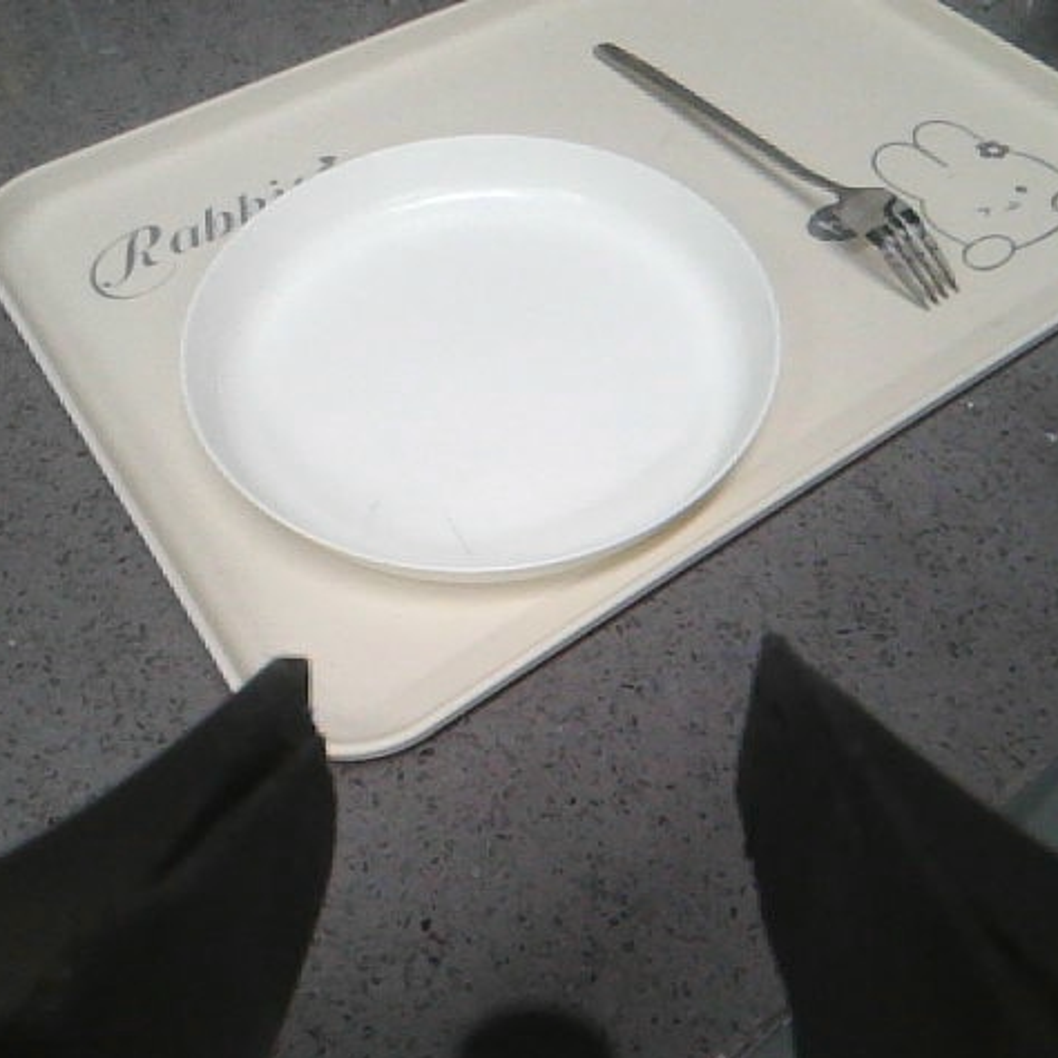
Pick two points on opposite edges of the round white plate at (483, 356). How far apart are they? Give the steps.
Actual size ≈ 18.1 cm
Opposite edges: (184, 358), (777, 358)
Size in the image = 777 - 184 = 593 px
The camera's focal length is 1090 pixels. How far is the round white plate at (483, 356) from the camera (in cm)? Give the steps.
Distance = focal length * actual size / size in the image = 1090 * 18.1 / 593 = 33.3 cm
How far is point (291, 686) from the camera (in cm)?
10.6
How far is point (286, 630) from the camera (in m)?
0.30
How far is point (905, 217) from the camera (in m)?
0.38
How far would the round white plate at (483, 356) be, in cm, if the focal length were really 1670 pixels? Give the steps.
Distance = focal length * actual size / size in the image = 1670 * 18.1 / 593 = 51.0 cm
